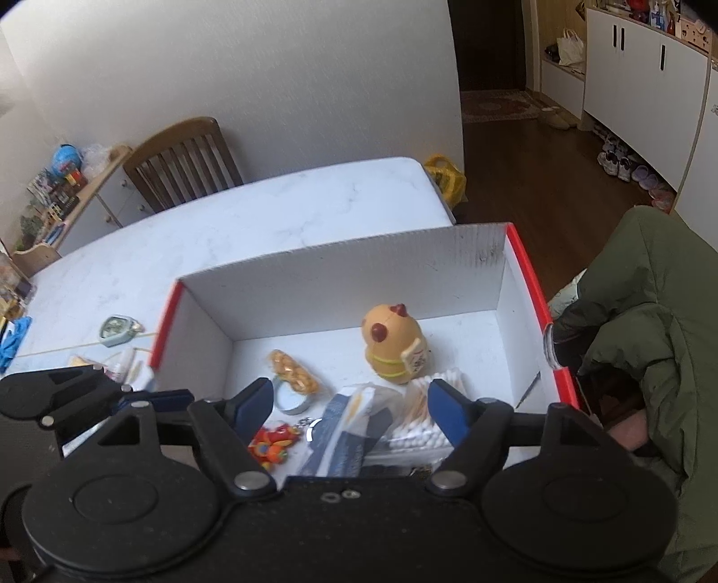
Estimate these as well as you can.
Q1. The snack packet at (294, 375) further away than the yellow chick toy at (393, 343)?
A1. yes

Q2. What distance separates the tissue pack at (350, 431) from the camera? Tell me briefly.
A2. It's about 18.9 cm away.

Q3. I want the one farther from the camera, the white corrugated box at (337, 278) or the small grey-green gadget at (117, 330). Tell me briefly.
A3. The small grey-green gadget is further away.

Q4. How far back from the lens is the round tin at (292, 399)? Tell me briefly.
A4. Around 27.9 cm.

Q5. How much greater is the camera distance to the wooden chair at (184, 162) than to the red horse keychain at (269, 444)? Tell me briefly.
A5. Looks like 81.2 cm.

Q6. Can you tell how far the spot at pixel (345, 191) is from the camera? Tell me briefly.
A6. It's about 45.3 cm away.

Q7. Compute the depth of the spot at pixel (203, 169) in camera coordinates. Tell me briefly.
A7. 107.7 cm, roughly.

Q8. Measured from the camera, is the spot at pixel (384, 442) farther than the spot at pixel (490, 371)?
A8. no

